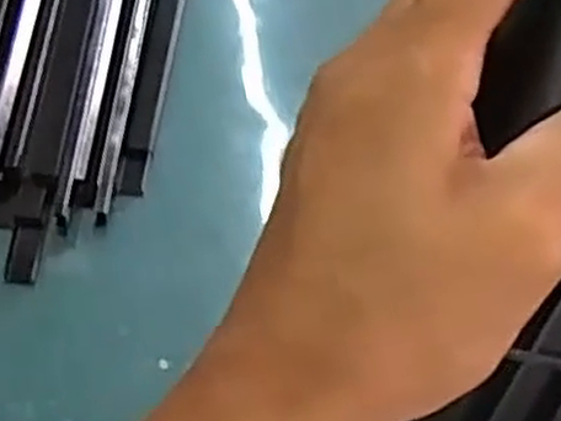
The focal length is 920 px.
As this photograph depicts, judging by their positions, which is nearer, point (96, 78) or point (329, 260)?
point (329, 260)

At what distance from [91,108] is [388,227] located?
192 mm

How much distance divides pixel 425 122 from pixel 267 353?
0.181 feet

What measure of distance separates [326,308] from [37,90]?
20.3cm

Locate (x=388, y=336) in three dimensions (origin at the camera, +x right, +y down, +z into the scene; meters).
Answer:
(0.020, 0.024, 0.179)

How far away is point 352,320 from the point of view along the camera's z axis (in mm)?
180

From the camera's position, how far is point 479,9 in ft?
0.608

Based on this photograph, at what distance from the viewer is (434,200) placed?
17.9 cm

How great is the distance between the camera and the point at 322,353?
0.182m

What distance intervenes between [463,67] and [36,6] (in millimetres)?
227

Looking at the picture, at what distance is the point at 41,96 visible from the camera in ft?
1.129

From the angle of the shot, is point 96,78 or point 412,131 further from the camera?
point 96,78

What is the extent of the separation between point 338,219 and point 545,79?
0.170ft

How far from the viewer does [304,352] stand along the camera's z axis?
18.4 centimetres

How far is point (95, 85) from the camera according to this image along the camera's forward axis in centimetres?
34.8

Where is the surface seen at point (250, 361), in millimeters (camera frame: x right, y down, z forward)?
(-6, 30, 187)

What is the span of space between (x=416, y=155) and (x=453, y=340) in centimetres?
3.5

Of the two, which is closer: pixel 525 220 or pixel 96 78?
pixel 525 220

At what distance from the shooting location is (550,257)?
180mm

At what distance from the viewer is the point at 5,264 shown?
1.063 feet

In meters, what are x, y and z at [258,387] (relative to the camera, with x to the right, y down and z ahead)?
(-0.005, 0.035, 0.185)
